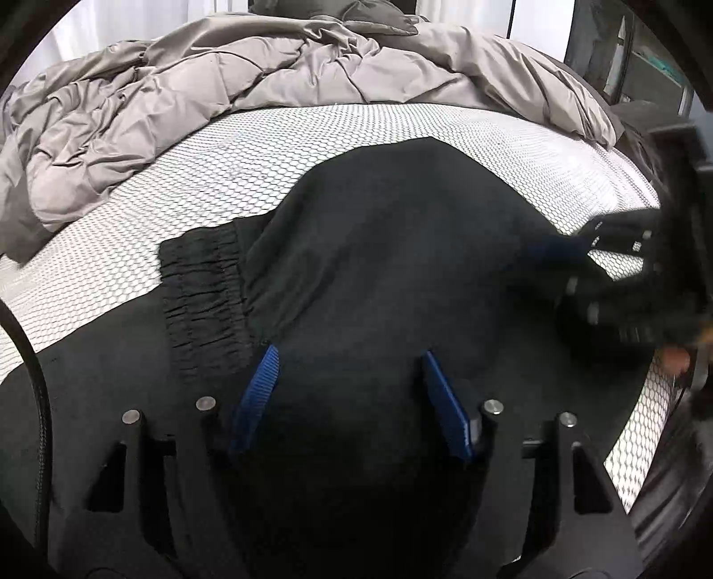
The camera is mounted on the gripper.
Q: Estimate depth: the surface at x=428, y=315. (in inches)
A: approximately 6 inches
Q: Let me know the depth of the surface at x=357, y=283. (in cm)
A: approximately 17 centimetres
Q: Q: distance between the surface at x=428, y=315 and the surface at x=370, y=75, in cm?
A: approximately 47 centimetres
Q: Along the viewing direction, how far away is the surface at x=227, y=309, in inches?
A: approximately 6 inches
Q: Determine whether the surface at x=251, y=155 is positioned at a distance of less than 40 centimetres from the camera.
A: yes
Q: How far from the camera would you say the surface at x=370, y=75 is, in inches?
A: approximately 15 inches
